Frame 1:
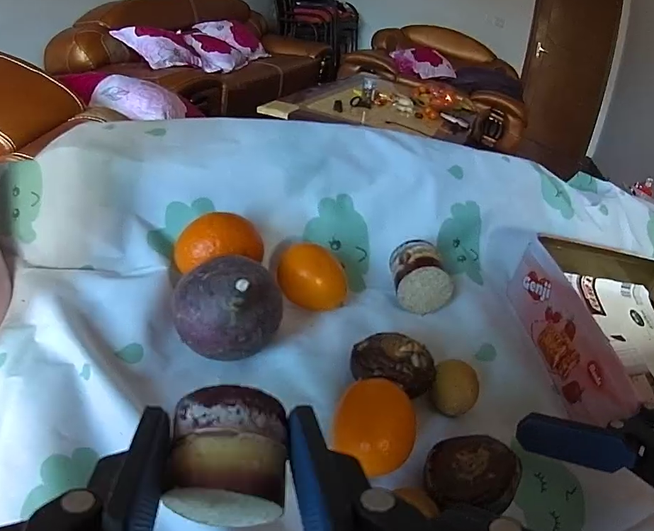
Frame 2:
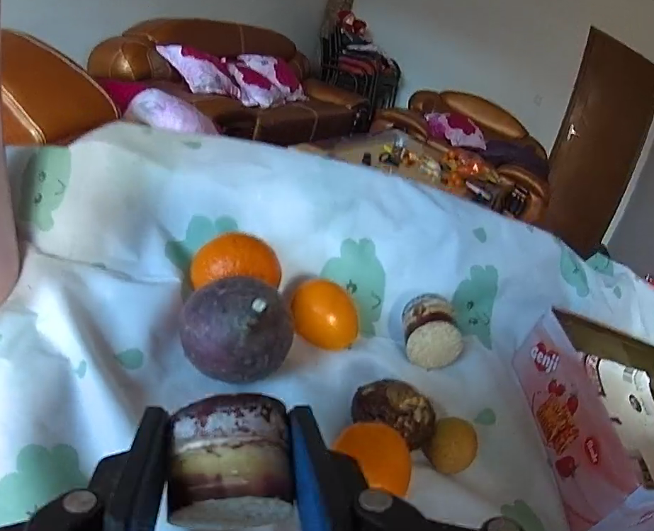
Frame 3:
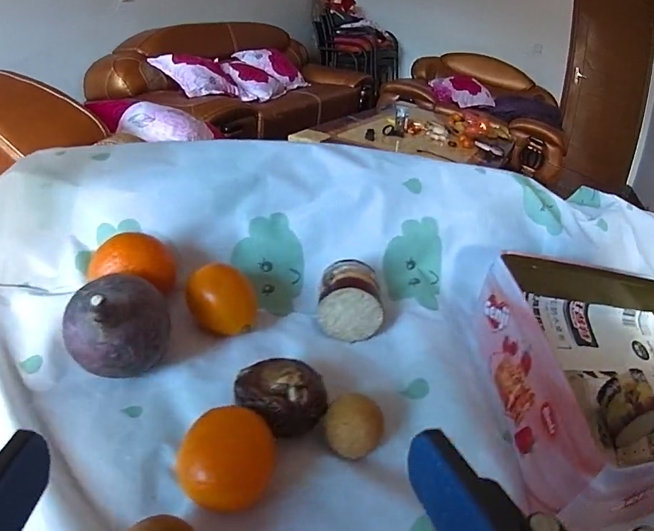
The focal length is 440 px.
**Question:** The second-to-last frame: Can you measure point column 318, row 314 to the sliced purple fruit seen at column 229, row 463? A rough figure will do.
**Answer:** Point column 318, row 314 and the sliced purple fruit seen at column 229, row 463 are 14 cm apart.

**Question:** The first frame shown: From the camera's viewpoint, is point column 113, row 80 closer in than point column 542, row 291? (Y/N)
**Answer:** N

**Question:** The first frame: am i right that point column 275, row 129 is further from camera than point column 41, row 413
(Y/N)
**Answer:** Y

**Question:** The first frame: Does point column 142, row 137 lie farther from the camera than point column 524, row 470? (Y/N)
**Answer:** Y

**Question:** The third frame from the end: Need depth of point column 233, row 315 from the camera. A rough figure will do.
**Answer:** The estimated depth of point column 233, row 315 from the camera is 18 cm.

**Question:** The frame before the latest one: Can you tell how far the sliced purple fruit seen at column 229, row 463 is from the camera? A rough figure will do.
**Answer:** The distance from the camera to the sliced purple fruit seen at column 229, row 463 is 9 cm.

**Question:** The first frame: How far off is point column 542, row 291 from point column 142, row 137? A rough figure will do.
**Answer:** The distance from point column 142, row 137 to point column 542, row 291 is 28 cm.

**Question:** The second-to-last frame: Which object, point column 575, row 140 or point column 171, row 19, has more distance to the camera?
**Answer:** Between point column 575, row 140 and point column 171, row 19, the one lying at greater depth is point column 575, row 140.

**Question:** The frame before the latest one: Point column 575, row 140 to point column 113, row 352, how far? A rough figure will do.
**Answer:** The distance of point column 575, row 140 from point column 113, row 352 is about 468 cm.

